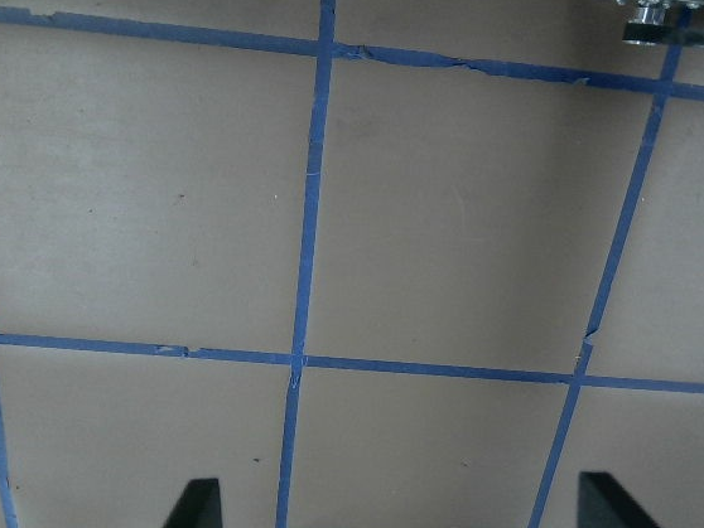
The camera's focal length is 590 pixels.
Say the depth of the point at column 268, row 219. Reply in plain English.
43.8 centimetres, roughly.
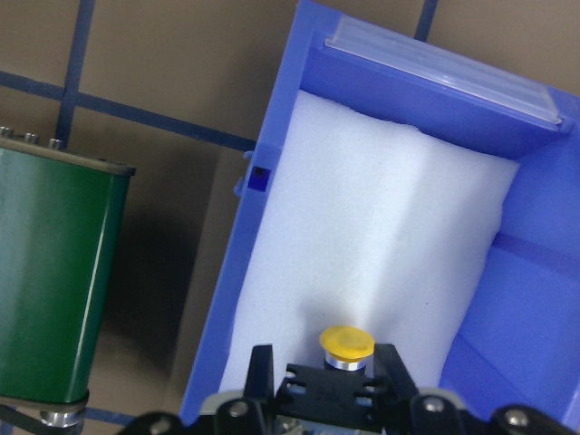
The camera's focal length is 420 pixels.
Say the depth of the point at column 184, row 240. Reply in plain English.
32.4 centimetres, roughly.
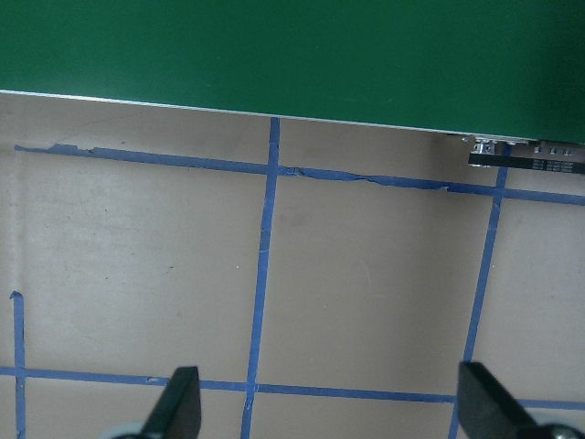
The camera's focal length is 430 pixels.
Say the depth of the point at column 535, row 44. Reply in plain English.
35.2 centimetres, roughly.
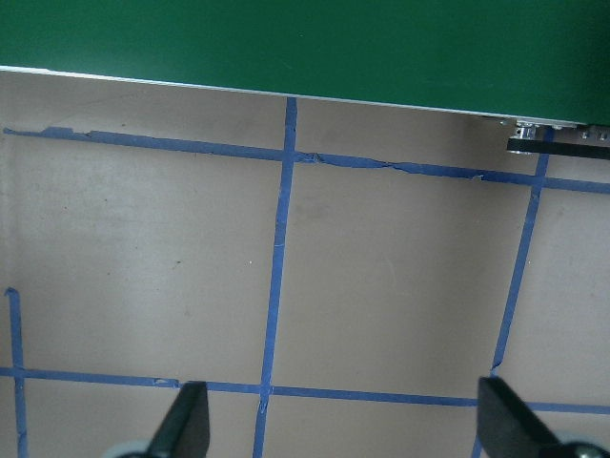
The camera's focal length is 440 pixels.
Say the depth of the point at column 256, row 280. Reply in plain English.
43.2 centimetres, roughly.
